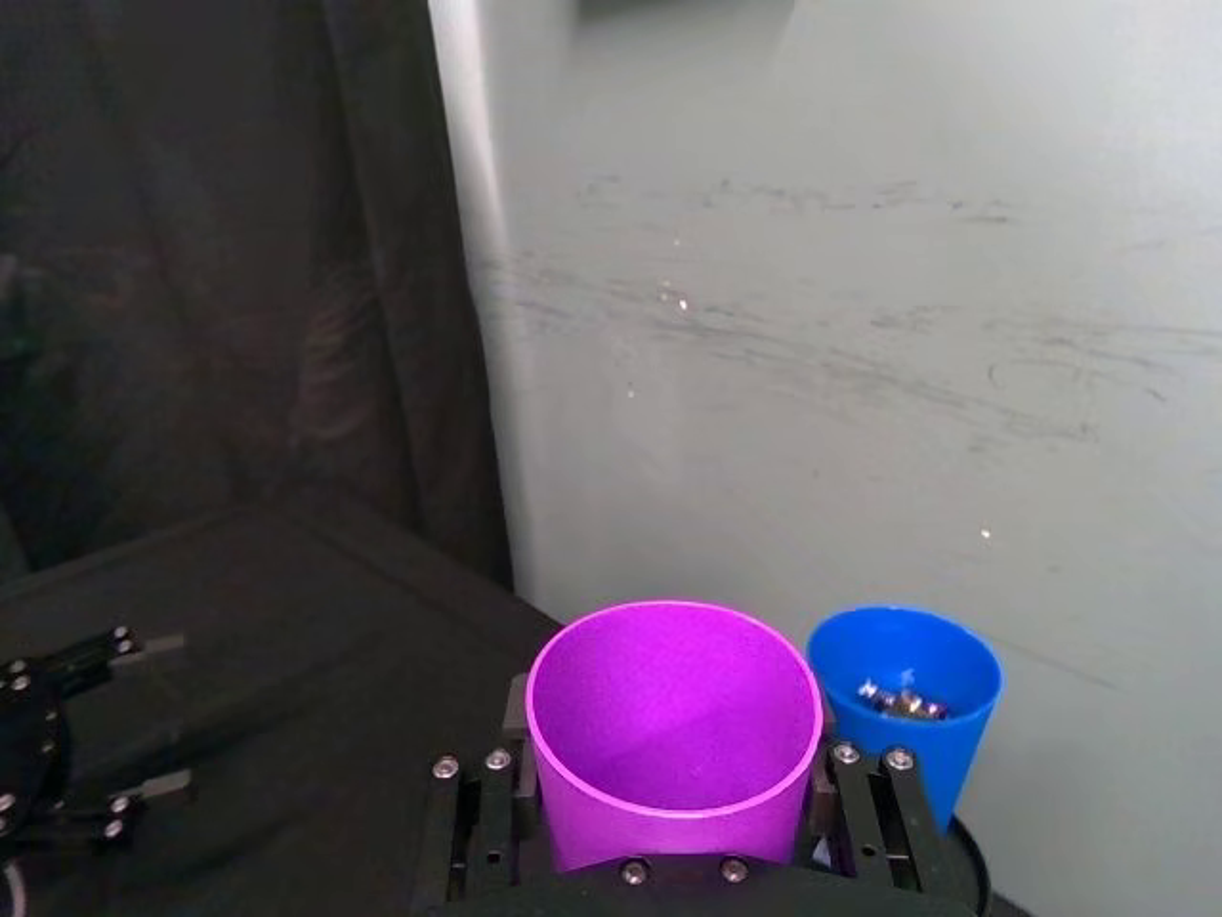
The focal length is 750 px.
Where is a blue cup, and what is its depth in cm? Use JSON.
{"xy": [892, 648], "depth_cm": 28.7}
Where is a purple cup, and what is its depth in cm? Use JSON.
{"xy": [676, 711], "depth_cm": 16.6}
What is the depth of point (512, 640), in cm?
56.5
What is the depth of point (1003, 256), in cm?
51.0
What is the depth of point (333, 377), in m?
0.83
